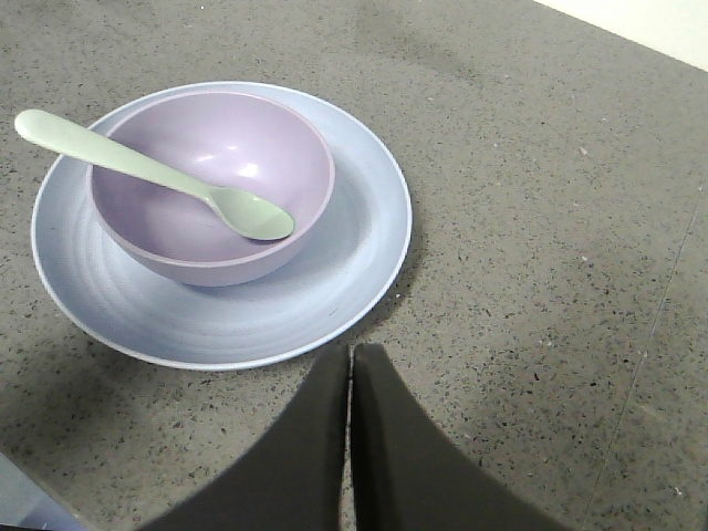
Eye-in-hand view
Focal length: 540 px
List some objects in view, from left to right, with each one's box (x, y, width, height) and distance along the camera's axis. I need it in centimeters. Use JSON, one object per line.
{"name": "light green spoon", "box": [14, 110, 280, 130], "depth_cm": 35.0}
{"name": "light blue plate", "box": [32, 82, 380, 289], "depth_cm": 35.8}
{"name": "light purple bowl", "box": [88, 90, 247, 197], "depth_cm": 37.8}

